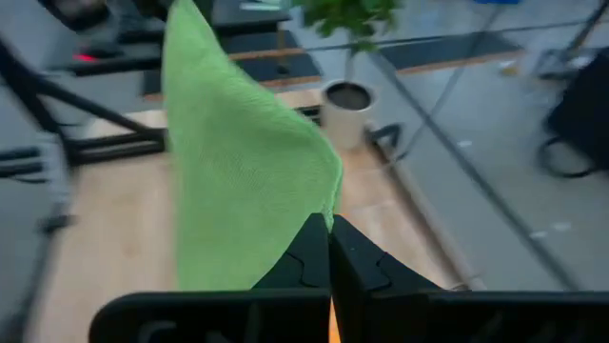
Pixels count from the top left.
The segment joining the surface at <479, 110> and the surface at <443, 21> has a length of 1.58 m.
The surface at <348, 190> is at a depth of 0.73 m.
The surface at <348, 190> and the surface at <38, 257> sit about 0.64 m from each other.
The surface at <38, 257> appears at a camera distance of 0.58 m.
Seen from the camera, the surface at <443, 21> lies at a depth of 3.52 m.
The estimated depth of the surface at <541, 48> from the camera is 3.10 m.
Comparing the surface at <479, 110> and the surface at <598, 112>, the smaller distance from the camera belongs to the surface at <598, 112>.
